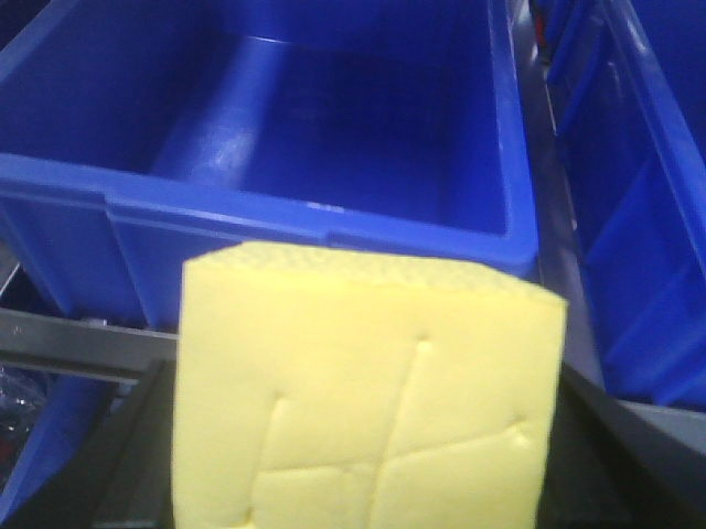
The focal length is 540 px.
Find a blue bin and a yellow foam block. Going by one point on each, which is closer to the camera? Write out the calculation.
Blue bin: pixel (174, 131), depth ≈ 58.7 cm
Yellow foam block: pixel (361, 390), depth ≈ 8.0 cm
Compare the depths: 8.0 < 58.7
Answer: yellow foam block
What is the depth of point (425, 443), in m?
0.082
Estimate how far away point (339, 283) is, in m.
0.078
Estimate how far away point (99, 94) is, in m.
0.451
